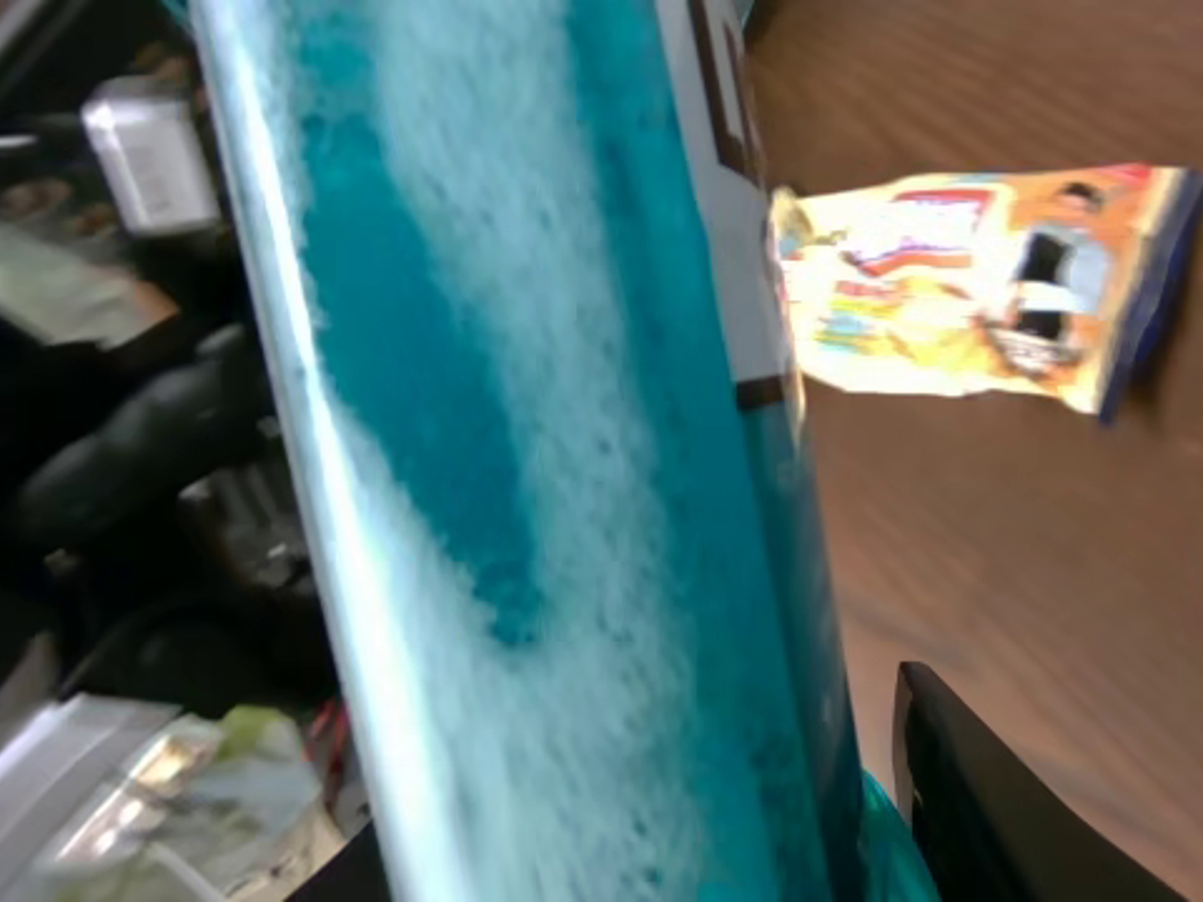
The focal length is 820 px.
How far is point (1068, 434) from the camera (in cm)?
34.9
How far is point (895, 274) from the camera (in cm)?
36.6
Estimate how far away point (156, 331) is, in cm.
28.1
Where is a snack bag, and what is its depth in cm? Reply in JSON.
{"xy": [978, 284], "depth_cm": 34.1}
